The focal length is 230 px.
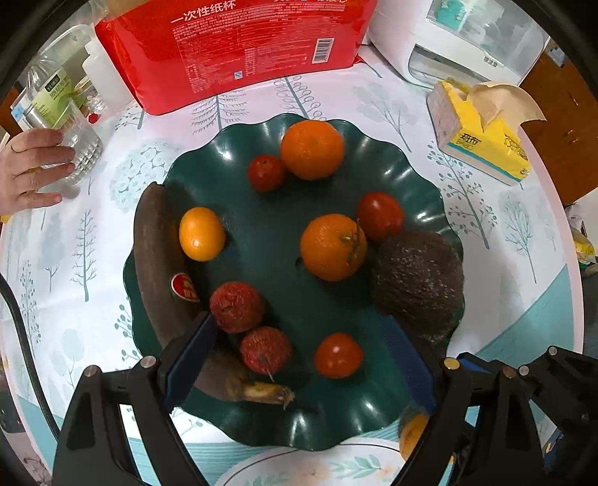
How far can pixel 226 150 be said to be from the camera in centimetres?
16.0

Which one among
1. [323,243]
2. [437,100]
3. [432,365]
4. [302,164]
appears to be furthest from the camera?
[437,100]

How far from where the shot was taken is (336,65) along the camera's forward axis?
0.22m

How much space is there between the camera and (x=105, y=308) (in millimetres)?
141

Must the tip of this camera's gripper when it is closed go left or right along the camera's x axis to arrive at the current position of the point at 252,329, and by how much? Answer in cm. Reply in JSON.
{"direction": "left", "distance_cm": 2.6}

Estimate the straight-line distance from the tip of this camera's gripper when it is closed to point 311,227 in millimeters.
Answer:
50

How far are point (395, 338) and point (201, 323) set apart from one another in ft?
0.30

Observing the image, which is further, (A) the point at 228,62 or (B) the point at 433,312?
(A) the point at 228,62

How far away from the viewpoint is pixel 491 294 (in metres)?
0.16

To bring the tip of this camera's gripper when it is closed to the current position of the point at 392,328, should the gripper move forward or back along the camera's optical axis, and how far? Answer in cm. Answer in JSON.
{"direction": "back", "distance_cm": 3.0}

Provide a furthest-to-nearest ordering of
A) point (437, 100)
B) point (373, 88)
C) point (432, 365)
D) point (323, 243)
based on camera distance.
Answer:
1. point (373, 88)
2. point (437, 100)
3. point (323, 243)
4. point (432, 365)

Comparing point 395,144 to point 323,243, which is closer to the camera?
point 323,243

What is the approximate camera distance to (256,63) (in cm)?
17.8

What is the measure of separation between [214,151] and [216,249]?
0.08 meters

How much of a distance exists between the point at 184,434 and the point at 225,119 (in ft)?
0.94

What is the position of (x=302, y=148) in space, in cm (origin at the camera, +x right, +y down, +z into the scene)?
(0.3, -7.0, 14.2)

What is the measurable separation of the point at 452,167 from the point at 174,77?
0.30 m

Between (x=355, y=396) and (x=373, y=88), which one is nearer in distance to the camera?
(x=355, y=396)

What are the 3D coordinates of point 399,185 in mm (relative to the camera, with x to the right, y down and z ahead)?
(81, -54, 164)

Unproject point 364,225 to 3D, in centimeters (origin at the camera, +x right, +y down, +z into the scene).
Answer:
(4.5, -1.8, 14.8)

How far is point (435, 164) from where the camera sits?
19.3 centimetres

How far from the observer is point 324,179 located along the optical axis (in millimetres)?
170

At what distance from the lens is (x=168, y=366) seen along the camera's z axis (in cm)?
6.6

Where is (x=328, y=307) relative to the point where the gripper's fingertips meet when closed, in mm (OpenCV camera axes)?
(21, 1, 18)

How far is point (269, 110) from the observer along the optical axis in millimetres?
199

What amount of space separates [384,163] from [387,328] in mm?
126

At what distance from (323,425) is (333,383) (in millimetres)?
31
